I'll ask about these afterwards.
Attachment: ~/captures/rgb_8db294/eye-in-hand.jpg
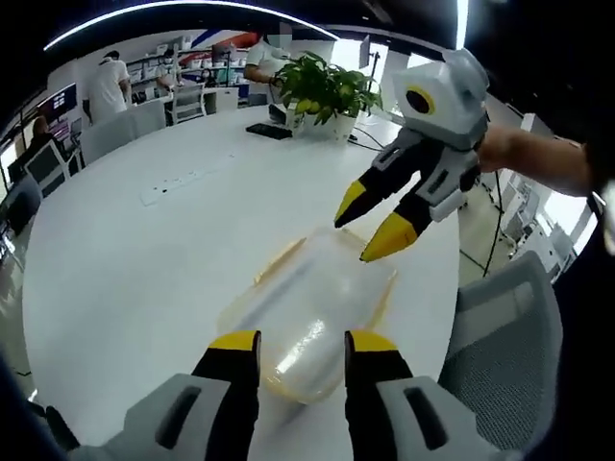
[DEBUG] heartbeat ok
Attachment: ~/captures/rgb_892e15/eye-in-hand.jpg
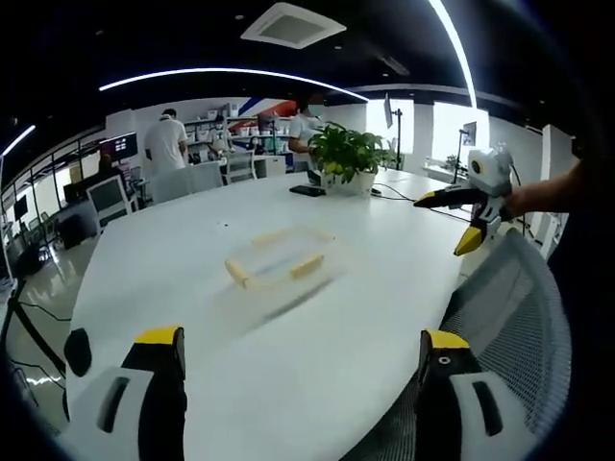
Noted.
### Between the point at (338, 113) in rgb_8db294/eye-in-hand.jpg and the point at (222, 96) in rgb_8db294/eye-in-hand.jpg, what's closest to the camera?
In the depth comparison of the point at (338, 113) in rgb_8db294/eye-in-hand.jpg and the point at (222, 96) in rgb_8db294/eye-in-hand.jpg, the closer one is the point at (338, 113) in rgb_8db294/eye-in-hand.jpg.

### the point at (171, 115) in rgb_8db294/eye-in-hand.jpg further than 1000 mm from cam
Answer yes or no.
yes

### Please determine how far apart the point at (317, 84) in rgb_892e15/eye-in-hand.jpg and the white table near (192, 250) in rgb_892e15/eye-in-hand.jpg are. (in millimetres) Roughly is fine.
The estimated distance from the white table near (192, 250) in rgb_892e15/eye-in-hand.jpg to the point at (317, 84) in rgb_892e15/eye-in-hand.jpg is 5870 mm.

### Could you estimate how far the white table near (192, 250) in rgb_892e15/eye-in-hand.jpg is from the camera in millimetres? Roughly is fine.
Measured from the camera, the white table near (192, 250) in rgb_892e15/eye-in-hand.jpg is 456 mm away.

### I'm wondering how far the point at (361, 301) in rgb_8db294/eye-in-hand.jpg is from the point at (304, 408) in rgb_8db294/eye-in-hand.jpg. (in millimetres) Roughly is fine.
Straight-line distance, the point at (304, 408) in rgb_8db294/eye-in-hand.jpg to the point at (361, 301) in rgb_8db294/eye-in-hand.jpg: 154 mm.

